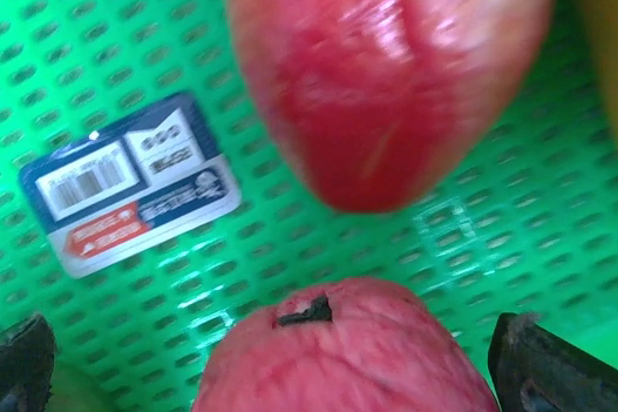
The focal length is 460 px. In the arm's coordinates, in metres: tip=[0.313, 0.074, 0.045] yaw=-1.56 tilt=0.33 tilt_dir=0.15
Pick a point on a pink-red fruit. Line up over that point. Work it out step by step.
Pink-red fruit: pixel (346, 378)
Spot straight below the gripper: (272, 341)
Gap right in the picture ~ 0.013 m
Gap up in the picture ~ 0.003 m
Picture right, in the arm's axes = (cos(yaw), sin(yaw)) = (cos(-1.56), sin(-1.56)) = (0.011, -1.000)
Picture up, in the arm's axes = (-sin(yaw), cos(yaw)) = (1.000, 0.011)
Move = gap right * picture right + gap up * picture up = 0.013 * (0.011, -1.000) + 0.003 * (1.000, 0.011) = (0.003, -0.013) m
Target = tip + move = (0.313, 0.074) + (0.003, -0.013) = (0.316, 0.061) m
Distance to move = sqrt(0.003**2 + (-0.013)**2) = 0.013 m
Lined up to begin with (within 0.02 m)? 0.013 < 0.02, so yes
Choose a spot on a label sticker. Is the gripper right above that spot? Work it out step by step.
Label sticker: pixel (130, 184)
Spot straight below the gripper: (272, 341)
Gap right in the picture ~ -0.040 m
Gap up in the picture ~ 0.027 m
Picture right, in the arm's axes = (cos(yaw), sin(yaw)) = (cos(-1.56), sin(-1.56)) = (0.011, -1.000)
Picture up, in the arm's axes = (-sin(yaw), cos(yaw)) = (1.000, 0.011)
Move = gap right * picture right + gap up * picture up = -0.040 * (0.011, -1.000) + 0.027 * (1.000, 0.011) = (0.027, 0.040) m
Target = tip + move = (0.313, 0.074) + (0.027, 0.040) = (0.340, 0.114) m
Distance to move = sqrt(0.027**2 + 0.040**2) = 0.048 m
Lined up (within 0.02 m)? 0.048 >= 0.02, so no
